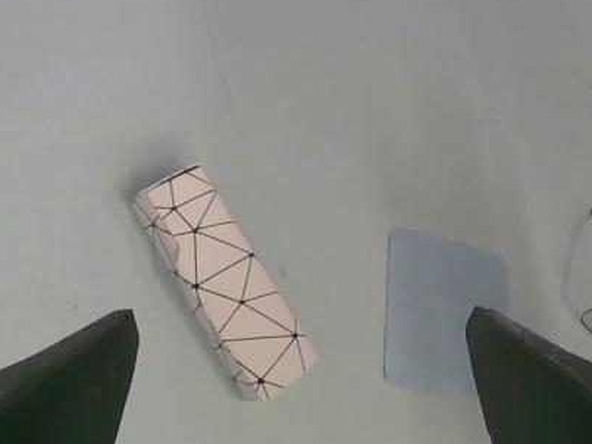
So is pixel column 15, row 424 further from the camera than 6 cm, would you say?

Yes.

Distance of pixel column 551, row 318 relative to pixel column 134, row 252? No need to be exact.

40 cm.

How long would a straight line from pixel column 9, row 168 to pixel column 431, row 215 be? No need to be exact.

35 cm.

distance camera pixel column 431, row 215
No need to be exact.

53 cm.

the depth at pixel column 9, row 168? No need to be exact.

38 cm.

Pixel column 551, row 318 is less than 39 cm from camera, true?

No.

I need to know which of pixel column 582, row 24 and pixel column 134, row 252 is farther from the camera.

Pixel column 582, row 24.

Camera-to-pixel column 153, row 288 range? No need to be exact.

40 cm.

